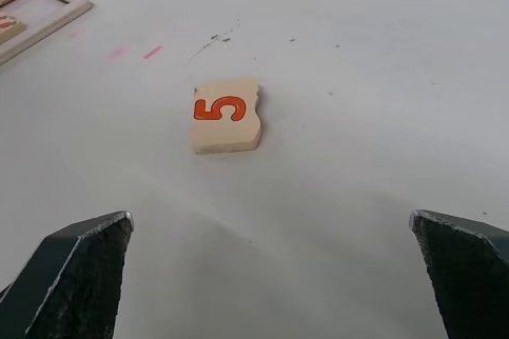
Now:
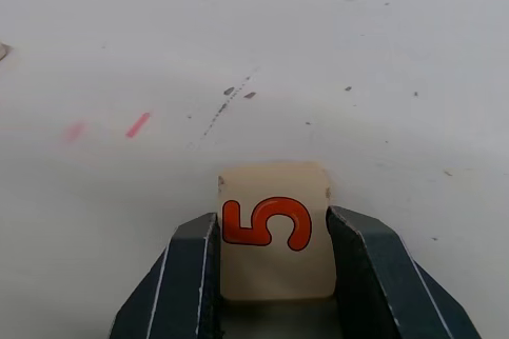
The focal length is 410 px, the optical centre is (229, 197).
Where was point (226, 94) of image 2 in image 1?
[212, 38]
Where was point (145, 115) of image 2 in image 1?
[160, 47]
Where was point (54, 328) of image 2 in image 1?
[78, 142]
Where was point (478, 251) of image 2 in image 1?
[322, 133]
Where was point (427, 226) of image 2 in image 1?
[298, 118]
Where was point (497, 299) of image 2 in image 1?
[317, 156]
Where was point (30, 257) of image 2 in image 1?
[75, 111]
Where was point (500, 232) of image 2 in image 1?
[342, 126]
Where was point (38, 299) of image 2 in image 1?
[74, 129]
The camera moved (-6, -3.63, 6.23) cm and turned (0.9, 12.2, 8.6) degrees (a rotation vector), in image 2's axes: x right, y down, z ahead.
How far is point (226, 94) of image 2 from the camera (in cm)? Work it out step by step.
In image 1: (212, 38)
Lens distortion: small
With the camera's turn undone = (212, 38) rotated by (-0.9, -12.2, -8.6) degrees = (99, 51)
Disparity in x = 99 - 226 = -127 px
Pixels from centre = 99 - 229 = -130 px
Depth = (focal length * move right - pixels from centre * move ahead) / disparity = (410 * (-6) - (-130) * 6.23) / (-127) = (-2460 - (-809.9)) / (-127) = -1650.1 / (-127) = 13.0 cm
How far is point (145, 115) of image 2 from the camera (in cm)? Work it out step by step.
In image 1: (160, 47)
Lens distortion: small
With the camera's turn undone = (160, 47) rotated by (-0.9, -12.2, -8.6) degrees = (43, 64)
Disparity in x = 43 - 145 = -102 px
Pixels from centre = 43 - 229 = -186 px
Depth = (focal length * move right - pixels from centre * move ahead) / disparity = (410 * (-6) - (-186) * 6.23) / (-102) = (-2460 - (-1158.78)) / (-102) = -1301.22 / (-102) = 12.8 cm
